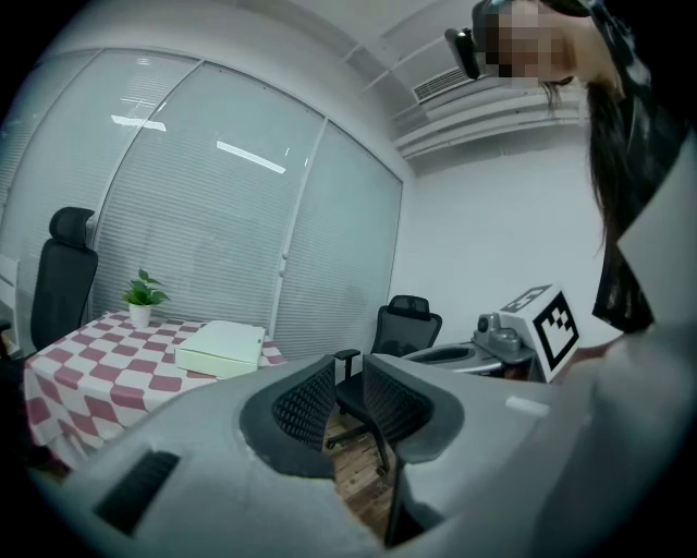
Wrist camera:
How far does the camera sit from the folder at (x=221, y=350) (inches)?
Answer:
I'd say 15.4 inches.
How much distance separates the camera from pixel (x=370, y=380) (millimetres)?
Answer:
It's 93 millimetres away.
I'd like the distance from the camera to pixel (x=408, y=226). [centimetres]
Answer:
175.0 centimetres.
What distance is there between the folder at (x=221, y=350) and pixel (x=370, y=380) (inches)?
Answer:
Roughly 20.3 inches in a straight line.
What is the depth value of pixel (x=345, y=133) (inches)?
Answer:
Depth: 46.0 inches.
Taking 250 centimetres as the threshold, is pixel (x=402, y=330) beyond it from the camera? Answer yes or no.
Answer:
no
